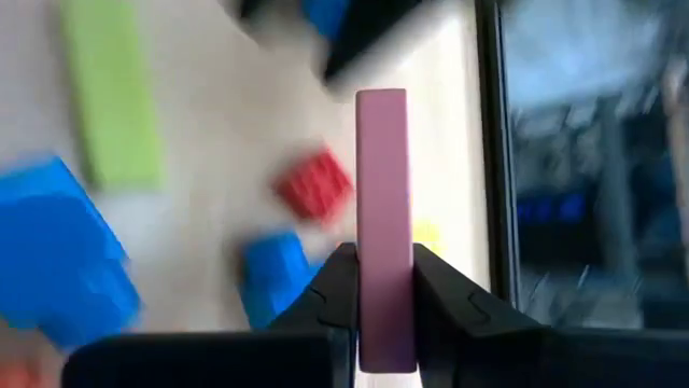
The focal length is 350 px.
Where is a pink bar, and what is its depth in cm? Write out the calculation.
Location: (383, 225)
Edge pixels: (358, 232), (411, 230)
Span in the image = sqrt((411 - 358)**2 + (232 - 230)**2) = 53 px
Physical span ~ 1.4 cm
Depth = focal length * physical span / span in the image = 350 * 1.4 / 53 = 9.2 cm
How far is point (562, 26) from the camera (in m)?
2.206
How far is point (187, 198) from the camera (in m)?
0.154
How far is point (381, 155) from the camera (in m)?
0.093
